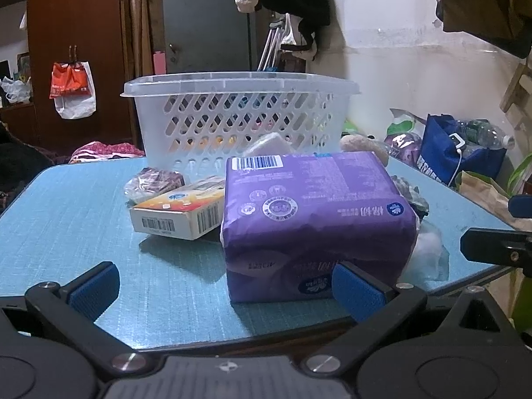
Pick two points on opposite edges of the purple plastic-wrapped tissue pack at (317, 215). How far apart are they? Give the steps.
Actual size ≈ 10.4 cm
Edge pixels: (314, 153), (322, 298)
Apparent size = √((322 - 314)² + (298 - 153)²) = 145 px
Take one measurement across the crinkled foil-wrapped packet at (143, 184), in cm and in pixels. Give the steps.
Actual size ≈ 6.2 cm
Edge pixels: (124, 192), (176, 172)
Apparent size = √((176 - 124)² + (192 - 172)²) = 56 px
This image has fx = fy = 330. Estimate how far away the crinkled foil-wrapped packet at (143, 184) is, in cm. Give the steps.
Distance from the camera = focal length × actual size / apparent size = 330 × 6.2 / 56 = 36.5 cm
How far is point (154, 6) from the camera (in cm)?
253.0
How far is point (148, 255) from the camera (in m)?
0.272
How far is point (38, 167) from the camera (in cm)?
127.2
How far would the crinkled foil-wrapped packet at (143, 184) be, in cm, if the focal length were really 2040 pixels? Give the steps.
Distance from the camera = focal length × actual size / apparent size = 2040 × 6.2 / 56 = 225.9 cm
